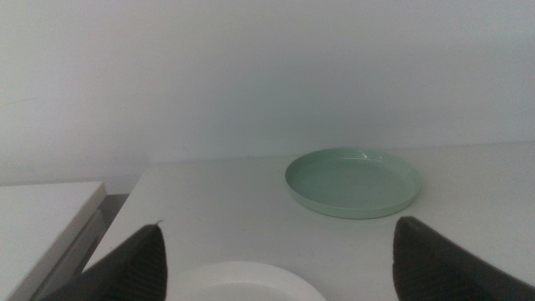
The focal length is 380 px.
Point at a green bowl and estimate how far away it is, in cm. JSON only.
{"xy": [353, 181], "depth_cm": 55.1}
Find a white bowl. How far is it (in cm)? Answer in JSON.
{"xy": [242, 287], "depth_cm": 36.3}
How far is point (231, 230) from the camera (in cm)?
46.1
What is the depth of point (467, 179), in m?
0.538
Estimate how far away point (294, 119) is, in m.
0.633
